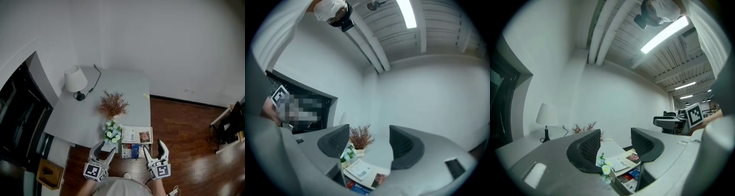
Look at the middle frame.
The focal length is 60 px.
Checking the surface at x=359, y=91 against the surface at x=325, y=75, the farther from the camera turns out to be the surface at x=359, y=91.
From the lens, the surface at x=399, y=96 is about 117 centimetres away.
The actual distance between the surface at x=400, y=125 and the surface at x=325, y=75 is close to 164 centimetres.
Of the surface at x=403, y=92 and the surface at x=400, y=125, the camera is farther from the surface at x=403, y=92.
